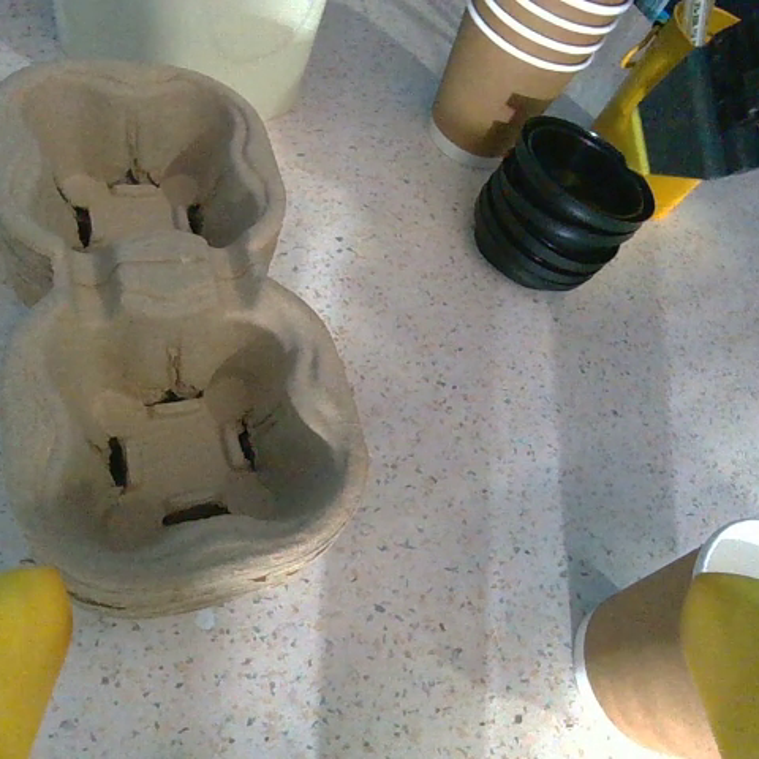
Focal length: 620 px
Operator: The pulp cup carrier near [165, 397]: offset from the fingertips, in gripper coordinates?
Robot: Left: 0.080 m / down: 0.041 m / forward: 0.138 m.
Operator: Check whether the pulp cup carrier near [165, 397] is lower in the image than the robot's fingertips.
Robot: No.
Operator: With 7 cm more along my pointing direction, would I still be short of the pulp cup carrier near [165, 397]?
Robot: Yes.
